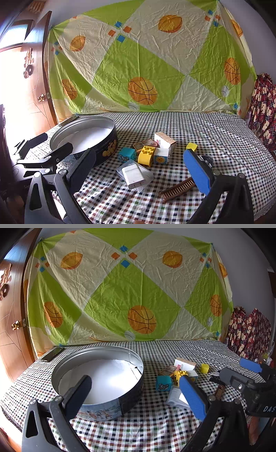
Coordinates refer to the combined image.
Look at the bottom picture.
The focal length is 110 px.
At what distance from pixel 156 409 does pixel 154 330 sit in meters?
0.440

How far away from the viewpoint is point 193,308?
0.548 metres

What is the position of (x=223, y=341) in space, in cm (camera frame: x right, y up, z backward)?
(76.8, 4.0, -67.2)

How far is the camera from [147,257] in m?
0.409

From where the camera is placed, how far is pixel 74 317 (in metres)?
0.500

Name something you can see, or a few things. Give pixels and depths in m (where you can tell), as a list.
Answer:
- wooden door (10, 324)
- dark phone (52, 354): 0.445 m
- patterned sheet (131, 293): 0.483 m
- round metal tin (134, 364): 0.360 m

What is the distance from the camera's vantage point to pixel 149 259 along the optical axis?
1.364 ft

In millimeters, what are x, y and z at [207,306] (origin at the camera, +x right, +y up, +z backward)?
(490, 267, -549)

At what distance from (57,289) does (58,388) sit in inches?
20.43

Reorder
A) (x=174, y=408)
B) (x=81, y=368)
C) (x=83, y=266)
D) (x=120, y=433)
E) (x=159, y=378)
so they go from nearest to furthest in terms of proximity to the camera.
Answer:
(x=120, y=433)
(x=174, y=408)
(x=159, y=378)
(x=81, y=368)
(x=83, y=266)

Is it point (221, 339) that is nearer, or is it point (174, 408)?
point (174, 408)

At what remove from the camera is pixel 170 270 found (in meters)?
0.452

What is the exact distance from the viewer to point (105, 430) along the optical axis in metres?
0.156

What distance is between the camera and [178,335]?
0.617m

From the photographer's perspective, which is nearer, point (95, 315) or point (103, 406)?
point (103, 406)

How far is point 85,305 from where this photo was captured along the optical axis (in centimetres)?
48.1

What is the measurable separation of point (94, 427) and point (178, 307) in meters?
0.640

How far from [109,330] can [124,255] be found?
16.77 inches
